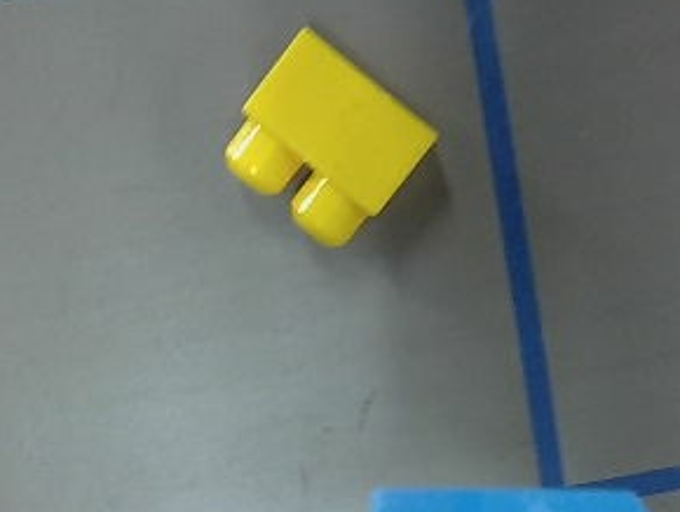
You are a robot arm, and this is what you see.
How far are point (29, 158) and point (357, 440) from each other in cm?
17 centimetres
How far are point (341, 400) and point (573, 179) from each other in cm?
13 centimetres
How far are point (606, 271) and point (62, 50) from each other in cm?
23 centimetres
